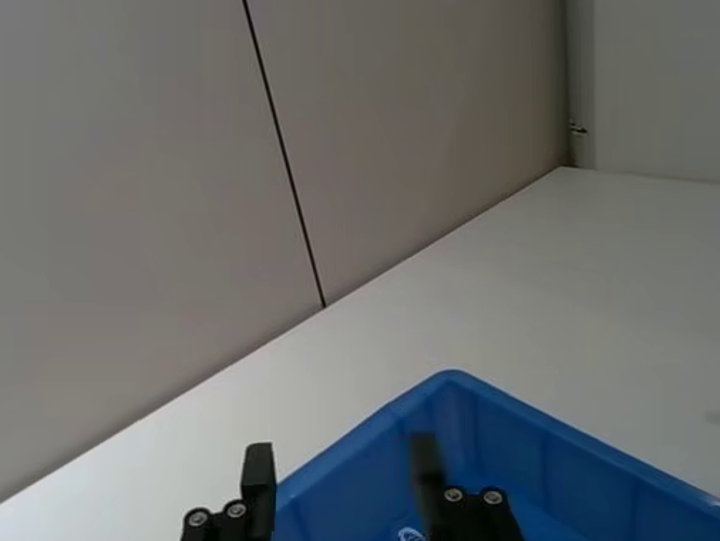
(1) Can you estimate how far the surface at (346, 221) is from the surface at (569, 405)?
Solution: It's about 0.277 metres.
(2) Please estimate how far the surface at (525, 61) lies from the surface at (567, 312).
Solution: I get 0.358 metres.
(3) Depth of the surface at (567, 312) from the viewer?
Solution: Approximately 0.492 metres.
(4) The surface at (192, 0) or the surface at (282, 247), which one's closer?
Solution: That would be the surface at (192, 0).
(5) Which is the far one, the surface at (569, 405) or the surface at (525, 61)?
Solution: The surface at (525, 61) is further away.
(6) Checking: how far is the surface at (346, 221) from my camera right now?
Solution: Depth: 0.572 metres.
